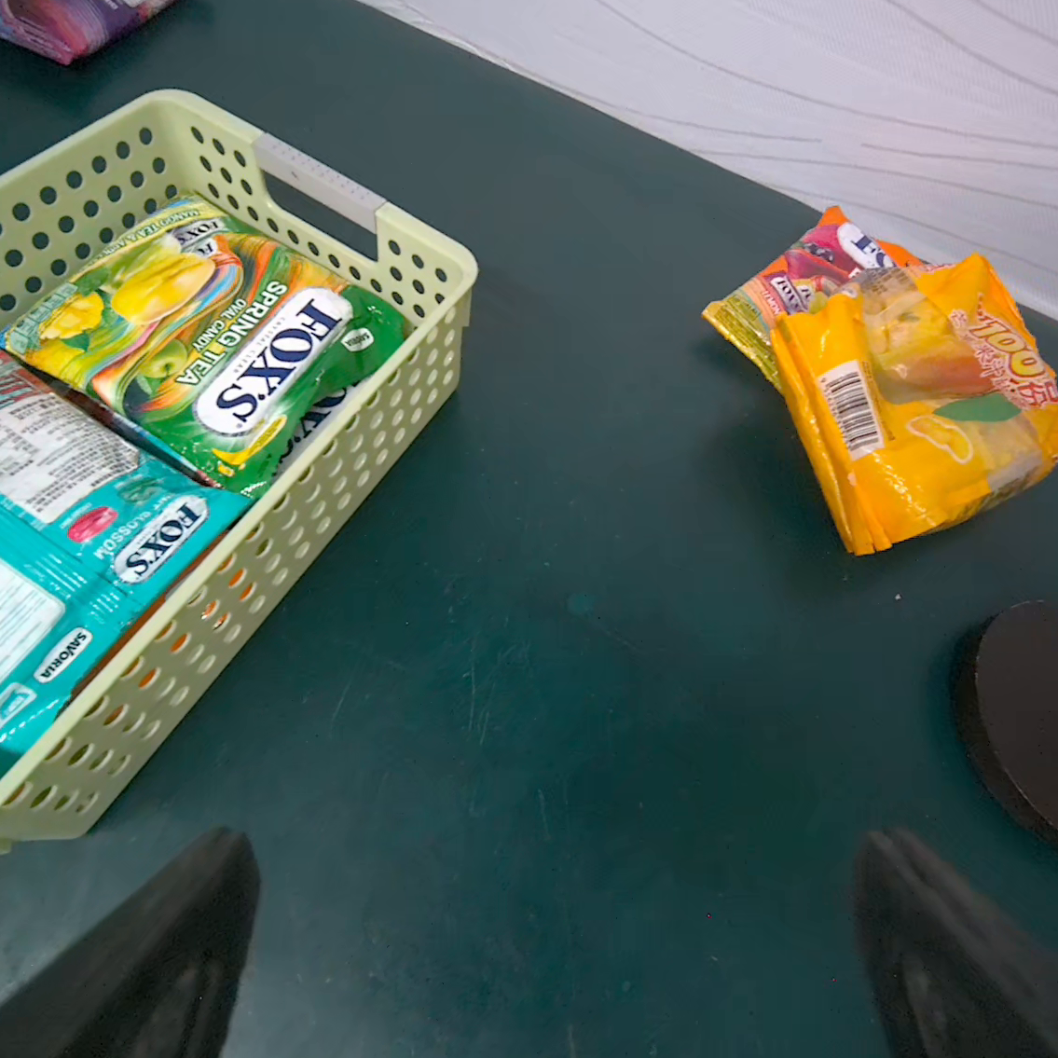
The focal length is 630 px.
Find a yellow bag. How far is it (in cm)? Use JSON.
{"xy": [930, 414], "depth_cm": 34.5}
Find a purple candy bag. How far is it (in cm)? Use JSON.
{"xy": [61, 9], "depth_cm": 45.7}
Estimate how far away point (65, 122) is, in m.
0.448
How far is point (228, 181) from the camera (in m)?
0.361
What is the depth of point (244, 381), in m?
0.312
